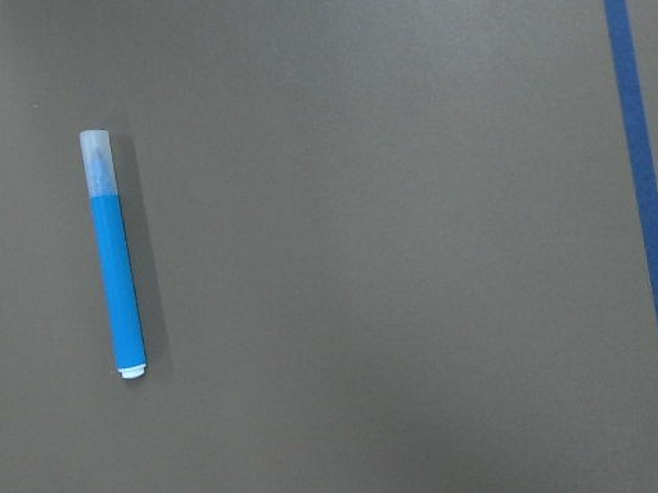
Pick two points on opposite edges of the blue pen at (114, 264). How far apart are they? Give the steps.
Physical size ≈ 13.3 cm
Endpoints: (93, 131), (133, 377)
Apparent size = sqrt((133 - 93)^2 + (377 - 131)^2) = 249 px
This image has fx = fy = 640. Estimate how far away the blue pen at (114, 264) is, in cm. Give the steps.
Distance from the camera = focal length * physical size / apparent size = 640 * 13.3 / 249 = 34.2 cm
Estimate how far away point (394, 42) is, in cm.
32.6
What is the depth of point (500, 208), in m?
0.319
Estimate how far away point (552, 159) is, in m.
0.315
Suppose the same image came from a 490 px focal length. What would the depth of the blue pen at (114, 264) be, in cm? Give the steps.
Distance from the camera = focal length * physical size / apparent size = 490 * 13.3 / 249 = 26.2 cm
